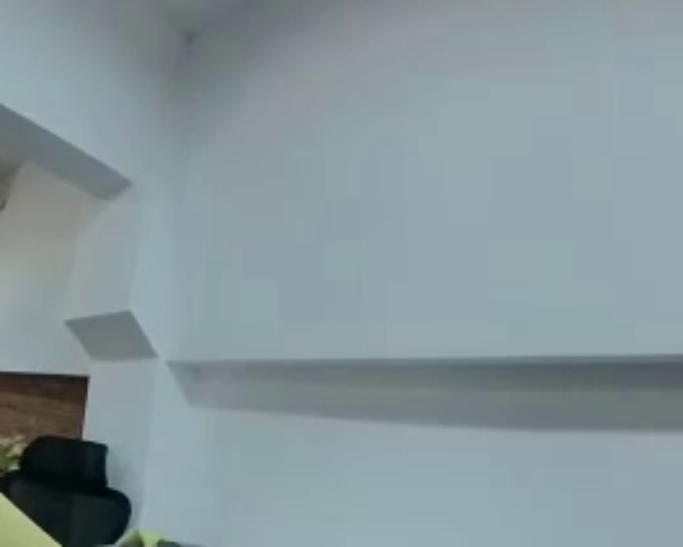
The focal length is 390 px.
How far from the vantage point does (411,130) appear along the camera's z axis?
1175mm

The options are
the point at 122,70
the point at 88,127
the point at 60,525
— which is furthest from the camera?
the point at 122,70

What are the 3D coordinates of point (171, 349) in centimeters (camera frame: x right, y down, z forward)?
(-55.3, 24.7, 119.4)

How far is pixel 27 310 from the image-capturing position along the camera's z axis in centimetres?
169.3

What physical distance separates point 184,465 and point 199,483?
3.61 inches

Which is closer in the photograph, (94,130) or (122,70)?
(94,130)

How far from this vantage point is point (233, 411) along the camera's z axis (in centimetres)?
120.6

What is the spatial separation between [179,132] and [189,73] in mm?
352

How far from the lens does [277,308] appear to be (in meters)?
1.118

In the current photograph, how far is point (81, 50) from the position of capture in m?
1.138

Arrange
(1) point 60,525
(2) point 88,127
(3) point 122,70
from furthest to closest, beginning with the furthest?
(3) point 122,70 → (2) point 88,127 → (1) point 60,525

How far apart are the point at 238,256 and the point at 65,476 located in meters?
0.954

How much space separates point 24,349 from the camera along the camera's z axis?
159.8cm

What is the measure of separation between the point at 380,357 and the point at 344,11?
1.258 m

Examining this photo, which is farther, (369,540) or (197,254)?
(197,254)

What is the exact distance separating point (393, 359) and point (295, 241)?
44.4cm

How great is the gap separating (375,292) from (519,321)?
0.342 metres

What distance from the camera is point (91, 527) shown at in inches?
33.99

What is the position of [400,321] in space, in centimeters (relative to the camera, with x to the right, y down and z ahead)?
(14.4, 11.2, 99.7)

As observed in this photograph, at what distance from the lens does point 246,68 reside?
153.0 cm

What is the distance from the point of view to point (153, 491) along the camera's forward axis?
1.026 metres

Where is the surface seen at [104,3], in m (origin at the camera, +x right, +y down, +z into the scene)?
(-0.828, -1.178, 1.295)
